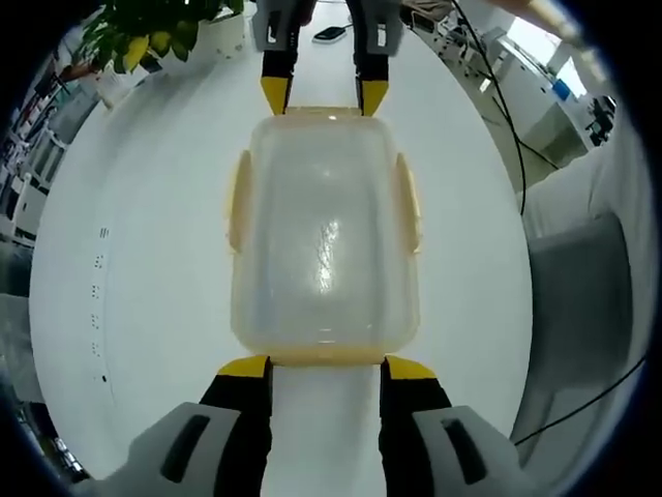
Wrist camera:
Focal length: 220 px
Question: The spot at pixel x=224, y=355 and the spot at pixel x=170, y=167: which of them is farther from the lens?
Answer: spot at pixel x=170, y=167

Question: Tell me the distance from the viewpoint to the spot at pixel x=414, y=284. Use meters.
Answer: 0.186

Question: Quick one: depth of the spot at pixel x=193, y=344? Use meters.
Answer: 0.170

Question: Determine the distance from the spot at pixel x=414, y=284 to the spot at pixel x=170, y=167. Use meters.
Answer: 0.318

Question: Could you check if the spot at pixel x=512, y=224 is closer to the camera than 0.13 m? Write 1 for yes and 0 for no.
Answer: 0

